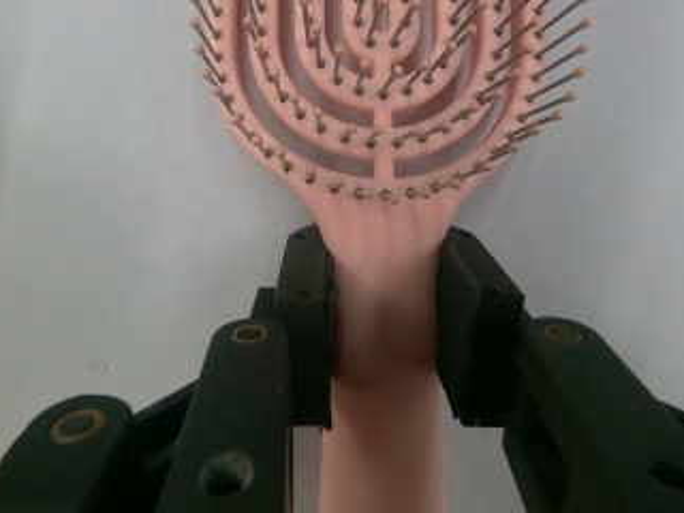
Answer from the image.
> When you look at this picture and think about how far things are from the camera, which would you say is nearer, pixel x=157, y=456 or pixel x=387, y=323?
pixel x=157, y=456
> How far is pixel x=653, y=118 beyond pixel x=313, y=52 as seen from the camera? [inches] Digits only.
1.1
> Please tell me the depth of pixel x=1, y=82 as seen from the camera. [inches] Digits only.
4.3
